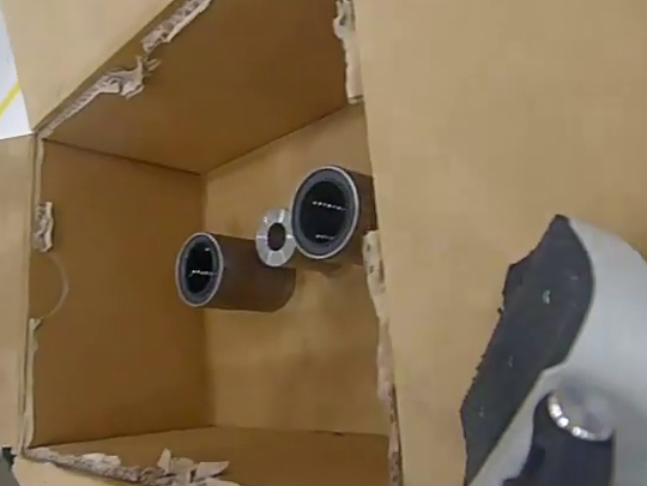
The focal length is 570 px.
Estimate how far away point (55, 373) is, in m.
0.395
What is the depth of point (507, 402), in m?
0.084
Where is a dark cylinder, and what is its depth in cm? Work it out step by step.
Location: (221, 270)
Edges: (176, 267), (295, 278)
Apparent size = √((295 - 176)² + (278 - 267)²) = 120 px
Physical size ≈ 8.5 cm
Distance = focal length × physical size / apparent size = 570 × 8.5 / 120 = 40.4 cm
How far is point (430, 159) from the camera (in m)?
0.164
